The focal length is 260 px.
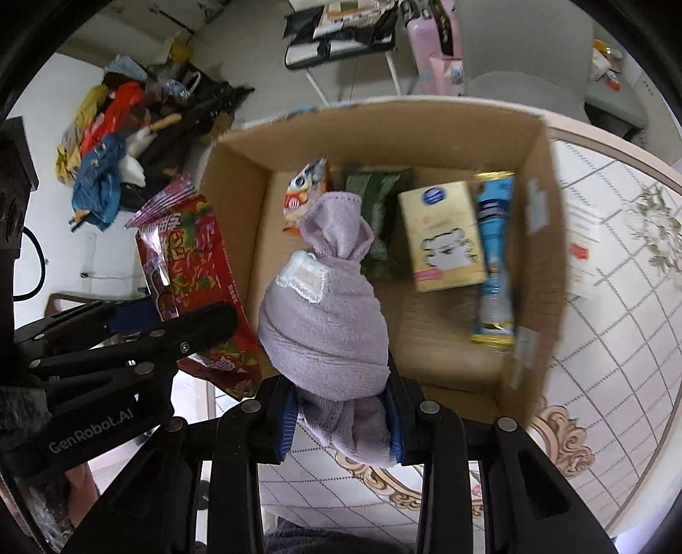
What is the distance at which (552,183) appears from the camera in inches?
5.38

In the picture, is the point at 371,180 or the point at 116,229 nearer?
the point at 371,180

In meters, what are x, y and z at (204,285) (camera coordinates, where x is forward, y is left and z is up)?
(0.127, 0.071, 0.002)

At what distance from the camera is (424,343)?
0.851ft

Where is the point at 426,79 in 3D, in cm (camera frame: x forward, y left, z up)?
(70.7, -32.5, 78.1)

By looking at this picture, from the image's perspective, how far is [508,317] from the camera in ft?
0.67

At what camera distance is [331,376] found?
84 millimetres

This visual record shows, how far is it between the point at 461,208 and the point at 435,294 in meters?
0.09

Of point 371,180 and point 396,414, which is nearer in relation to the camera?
point 396,414

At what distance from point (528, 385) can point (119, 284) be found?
94.32 inches

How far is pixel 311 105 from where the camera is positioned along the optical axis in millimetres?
1158

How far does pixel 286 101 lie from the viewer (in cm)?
122.2

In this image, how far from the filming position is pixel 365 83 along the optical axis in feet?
3.42

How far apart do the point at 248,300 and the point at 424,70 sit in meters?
0.96

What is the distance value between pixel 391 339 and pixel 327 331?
0.20 m

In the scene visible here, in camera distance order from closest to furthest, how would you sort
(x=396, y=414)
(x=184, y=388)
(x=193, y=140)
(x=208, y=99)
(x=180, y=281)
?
(x=396, y=414), (x=180, y=281), (x=184, y=388), (x=208, y=99), (x=193, y=140)

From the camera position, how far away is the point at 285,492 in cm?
33.6
